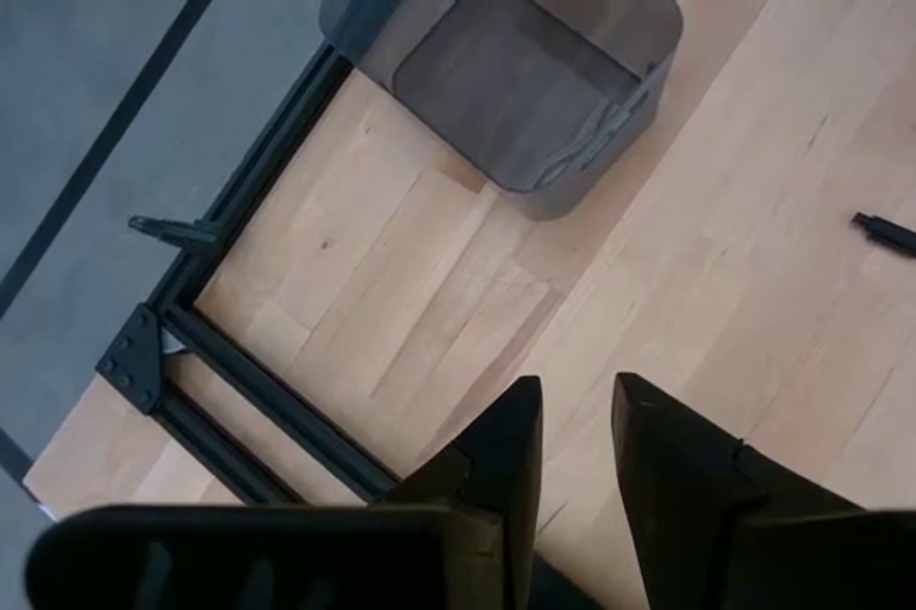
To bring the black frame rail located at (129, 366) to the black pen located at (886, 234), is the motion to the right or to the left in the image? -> right
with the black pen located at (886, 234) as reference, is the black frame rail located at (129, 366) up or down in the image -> down
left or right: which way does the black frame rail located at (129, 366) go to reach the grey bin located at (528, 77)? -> right
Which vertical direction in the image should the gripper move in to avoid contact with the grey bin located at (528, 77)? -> down
